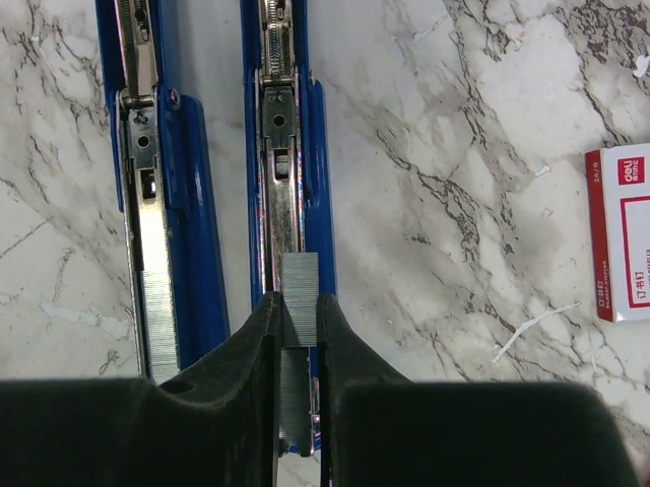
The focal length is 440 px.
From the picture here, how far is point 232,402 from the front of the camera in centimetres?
5.8

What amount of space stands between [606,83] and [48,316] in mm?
255

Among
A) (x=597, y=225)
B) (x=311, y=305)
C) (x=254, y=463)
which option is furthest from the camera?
(x=597, y=225)

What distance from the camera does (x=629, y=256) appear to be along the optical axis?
17.0cm

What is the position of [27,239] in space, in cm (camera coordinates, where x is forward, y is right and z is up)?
(19.0, -13.0, 0.2)

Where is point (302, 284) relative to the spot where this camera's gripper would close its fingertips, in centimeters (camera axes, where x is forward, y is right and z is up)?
(0.4, -0.1, 0.5)

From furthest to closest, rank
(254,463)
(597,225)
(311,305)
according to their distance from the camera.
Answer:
1. (597,225)
2. (311,305)
3. (254,463)

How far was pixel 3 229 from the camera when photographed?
19.0 centimetres

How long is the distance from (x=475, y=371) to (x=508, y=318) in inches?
1.03

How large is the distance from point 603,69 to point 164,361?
20.7 cm

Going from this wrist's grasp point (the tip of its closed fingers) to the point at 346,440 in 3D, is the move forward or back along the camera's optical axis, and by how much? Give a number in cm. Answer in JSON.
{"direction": "back", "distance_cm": 10.6}

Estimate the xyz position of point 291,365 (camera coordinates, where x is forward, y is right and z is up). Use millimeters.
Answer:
(147, -11, -41)

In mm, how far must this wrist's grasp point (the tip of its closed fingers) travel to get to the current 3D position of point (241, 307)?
48

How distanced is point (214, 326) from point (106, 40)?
11.5 centimetres

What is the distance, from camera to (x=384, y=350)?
0.608 ft

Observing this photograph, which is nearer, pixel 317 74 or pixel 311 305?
pixel 311 305

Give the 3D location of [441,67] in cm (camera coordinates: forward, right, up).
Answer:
(18.0, 4.7, 7.2)

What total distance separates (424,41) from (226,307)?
0.451 ft

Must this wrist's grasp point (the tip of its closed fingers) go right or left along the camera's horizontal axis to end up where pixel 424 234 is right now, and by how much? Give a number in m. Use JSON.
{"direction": "right", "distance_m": 0.048}

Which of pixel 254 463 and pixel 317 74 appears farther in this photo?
pixel 317 74

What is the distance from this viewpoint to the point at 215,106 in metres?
0.184

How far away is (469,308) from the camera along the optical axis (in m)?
0.183

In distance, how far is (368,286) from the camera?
0.605ft

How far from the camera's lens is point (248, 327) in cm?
10.9

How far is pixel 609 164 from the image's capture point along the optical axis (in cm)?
16.8

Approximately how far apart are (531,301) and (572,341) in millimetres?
24
